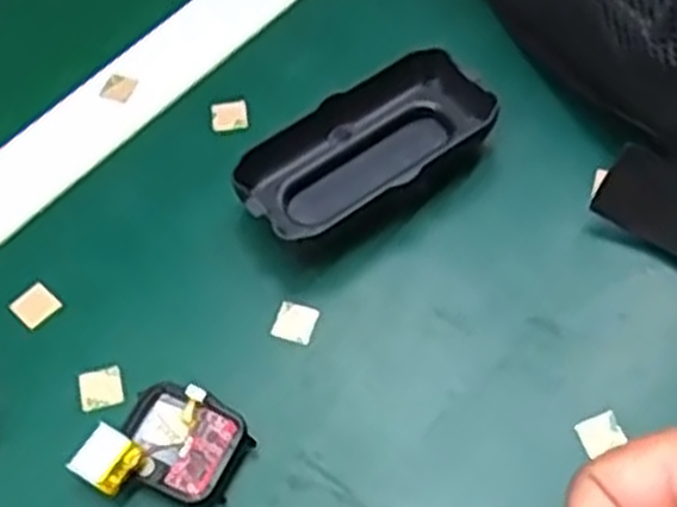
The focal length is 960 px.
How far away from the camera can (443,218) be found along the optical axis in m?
0.400

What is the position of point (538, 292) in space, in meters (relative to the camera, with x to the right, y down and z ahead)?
(0.080, 0.016, 0.382)

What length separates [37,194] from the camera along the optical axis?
41.5cm

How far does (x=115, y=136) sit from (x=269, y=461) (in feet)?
0.555

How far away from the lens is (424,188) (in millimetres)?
405

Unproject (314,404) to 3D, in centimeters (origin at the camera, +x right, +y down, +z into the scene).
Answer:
(-0.9, 5.6, 35.9)

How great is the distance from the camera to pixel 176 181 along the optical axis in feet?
1.361

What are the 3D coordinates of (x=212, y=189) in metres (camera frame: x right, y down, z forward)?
(-0.054, -0.027, 0.411)

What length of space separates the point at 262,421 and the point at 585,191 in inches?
6.66

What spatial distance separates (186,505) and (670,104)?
23.9cm

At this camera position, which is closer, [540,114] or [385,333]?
[385,333]

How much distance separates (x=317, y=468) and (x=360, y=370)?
0.137 feet

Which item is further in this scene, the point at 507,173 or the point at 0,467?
the point at 507,173

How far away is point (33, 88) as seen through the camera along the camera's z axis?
512 millimetres

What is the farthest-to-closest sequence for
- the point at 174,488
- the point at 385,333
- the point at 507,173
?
the point at 507,173, the point at 385,333, the point at 174,488

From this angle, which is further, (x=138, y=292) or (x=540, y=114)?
(x=540, y=114)

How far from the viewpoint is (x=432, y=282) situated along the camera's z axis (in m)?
0.385

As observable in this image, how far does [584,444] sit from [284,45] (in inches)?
9.23

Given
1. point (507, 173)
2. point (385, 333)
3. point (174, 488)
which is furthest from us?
point (507, 173)

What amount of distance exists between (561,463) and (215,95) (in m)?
0.225

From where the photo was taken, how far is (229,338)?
374mm

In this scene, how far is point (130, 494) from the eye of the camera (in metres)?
0.340

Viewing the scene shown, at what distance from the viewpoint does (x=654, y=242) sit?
380mm
